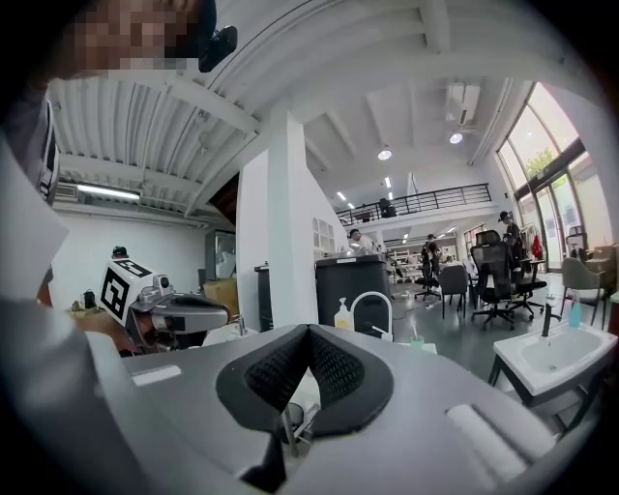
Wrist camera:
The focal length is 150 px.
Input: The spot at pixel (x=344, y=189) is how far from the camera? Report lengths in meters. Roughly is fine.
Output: 6.01 m
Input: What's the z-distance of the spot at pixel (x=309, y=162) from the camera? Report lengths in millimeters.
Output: 4765 mm
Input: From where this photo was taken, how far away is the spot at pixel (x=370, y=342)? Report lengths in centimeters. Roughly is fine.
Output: 7 cm
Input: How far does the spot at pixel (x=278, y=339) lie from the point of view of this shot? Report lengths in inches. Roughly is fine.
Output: 3 in
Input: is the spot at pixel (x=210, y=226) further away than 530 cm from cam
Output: nope
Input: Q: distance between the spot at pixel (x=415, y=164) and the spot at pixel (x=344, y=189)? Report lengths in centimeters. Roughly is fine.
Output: 316 cm
